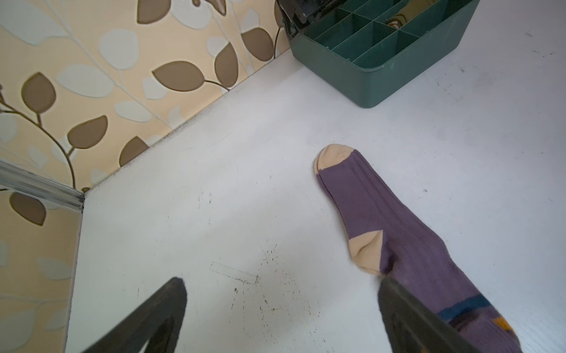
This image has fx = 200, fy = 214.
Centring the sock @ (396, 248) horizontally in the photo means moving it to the left.
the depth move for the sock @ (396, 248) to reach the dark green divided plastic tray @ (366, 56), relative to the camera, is farther
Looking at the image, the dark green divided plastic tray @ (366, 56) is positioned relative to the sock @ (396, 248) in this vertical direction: up.
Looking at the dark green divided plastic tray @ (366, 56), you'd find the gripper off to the left in this shot.
